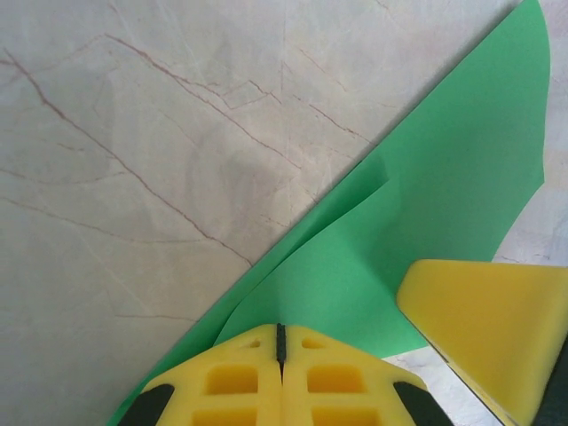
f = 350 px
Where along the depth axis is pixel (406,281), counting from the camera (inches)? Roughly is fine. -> 4
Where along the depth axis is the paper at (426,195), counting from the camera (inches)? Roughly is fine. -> 5
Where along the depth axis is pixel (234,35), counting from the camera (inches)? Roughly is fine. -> 3
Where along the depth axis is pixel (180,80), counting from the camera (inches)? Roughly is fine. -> 3
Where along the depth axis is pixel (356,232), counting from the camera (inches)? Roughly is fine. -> 4
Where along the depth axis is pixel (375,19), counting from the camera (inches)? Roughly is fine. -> 4
